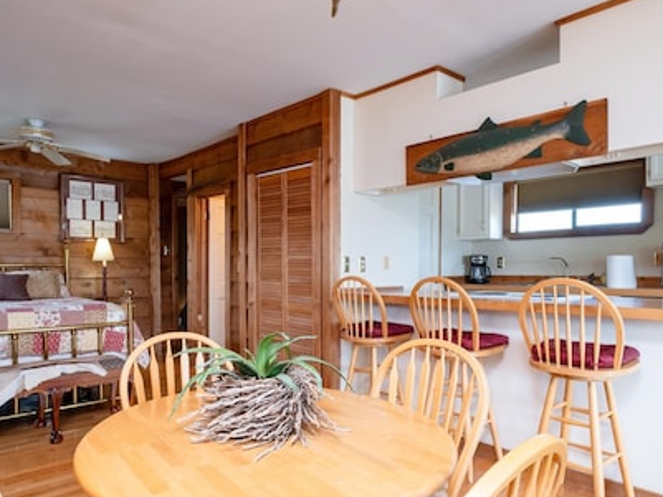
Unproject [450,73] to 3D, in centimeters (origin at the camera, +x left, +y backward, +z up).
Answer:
(-80, -349, 119)

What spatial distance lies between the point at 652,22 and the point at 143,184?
544 cm

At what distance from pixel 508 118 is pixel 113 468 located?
2.83 metres

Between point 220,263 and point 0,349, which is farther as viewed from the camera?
point 220,263

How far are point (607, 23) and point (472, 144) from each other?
2.85 feet

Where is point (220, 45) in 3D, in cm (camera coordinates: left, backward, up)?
(69, -298, 123)

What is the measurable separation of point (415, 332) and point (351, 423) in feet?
5.49

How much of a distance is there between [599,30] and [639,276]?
8.20 feet

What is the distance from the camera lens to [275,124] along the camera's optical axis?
13.8ft

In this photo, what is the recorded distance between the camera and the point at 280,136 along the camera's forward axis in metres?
4.19

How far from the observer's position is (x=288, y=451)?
1.19 metres

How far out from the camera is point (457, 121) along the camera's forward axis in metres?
3.30

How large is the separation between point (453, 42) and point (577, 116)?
0.85 metres

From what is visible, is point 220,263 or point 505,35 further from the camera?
point 220,263

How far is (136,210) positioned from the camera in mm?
6110

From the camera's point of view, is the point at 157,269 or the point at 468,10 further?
the point at 157,269

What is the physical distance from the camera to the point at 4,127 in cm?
449

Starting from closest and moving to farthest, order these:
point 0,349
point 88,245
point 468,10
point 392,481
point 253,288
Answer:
point 392,481 → point 468,10 → point 0,349 → point 253,288 → point 88,245

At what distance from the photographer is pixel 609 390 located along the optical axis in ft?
7.90

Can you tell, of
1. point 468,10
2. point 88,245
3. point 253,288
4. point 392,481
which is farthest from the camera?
point 88,245

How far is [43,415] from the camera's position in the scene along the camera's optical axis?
3358 millimetres

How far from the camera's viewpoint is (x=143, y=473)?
1.05 metres

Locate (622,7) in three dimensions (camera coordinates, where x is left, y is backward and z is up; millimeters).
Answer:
(-1448, -2661, 1205)
